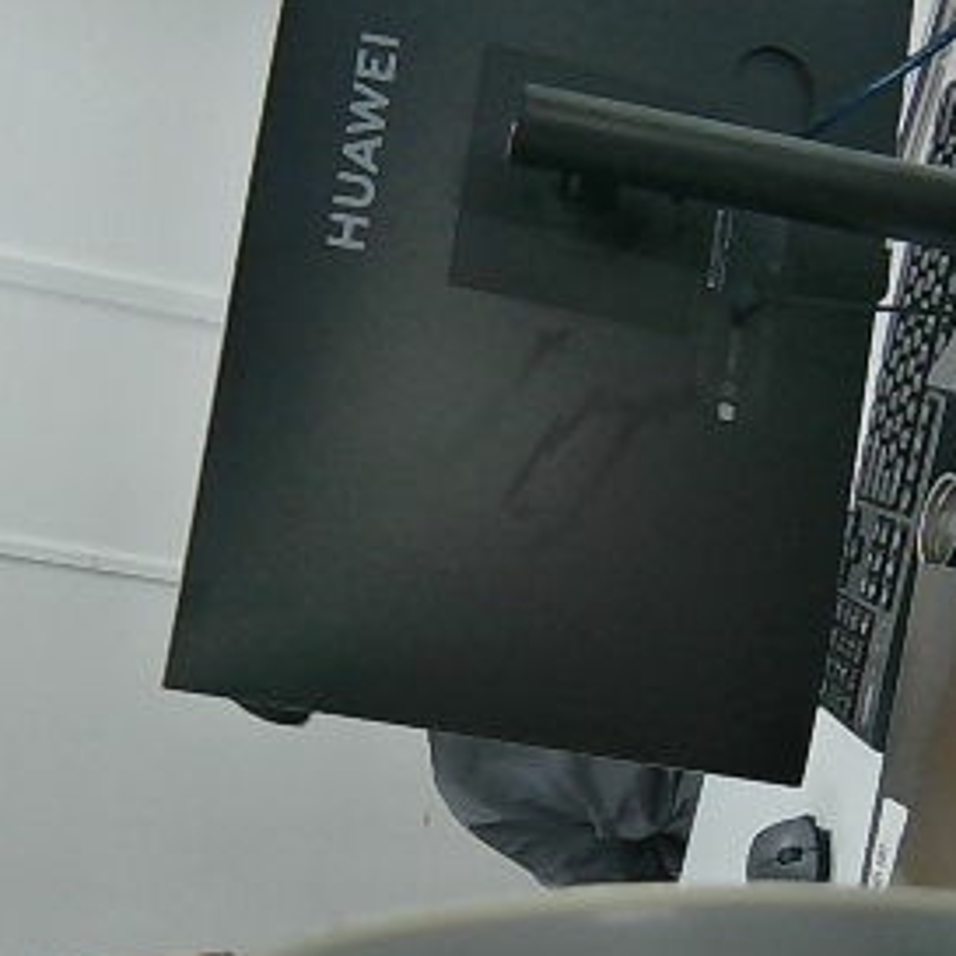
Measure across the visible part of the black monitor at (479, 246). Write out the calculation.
Actual size ≈ 31.0 cm
Opposite edges: (247, 210), (869, 309)
Apparent size = √((869 - 247)² + (309 - 210)²) = 630 px
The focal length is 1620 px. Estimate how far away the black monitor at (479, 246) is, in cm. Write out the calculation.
Distance = focal length · actual size / apparent size = 1620 · 31.0 / 630 = 79.7 cm
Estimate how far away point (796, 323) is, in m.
0.811
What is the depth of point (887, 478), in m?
1.080
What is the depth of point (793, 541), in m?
0.805
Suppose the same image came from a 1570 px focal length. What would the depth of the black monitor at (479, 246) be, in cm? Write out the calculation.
Distance = focal length · actual size / apparent size = 1570 · 31.0 / 630 = 77.3 cm
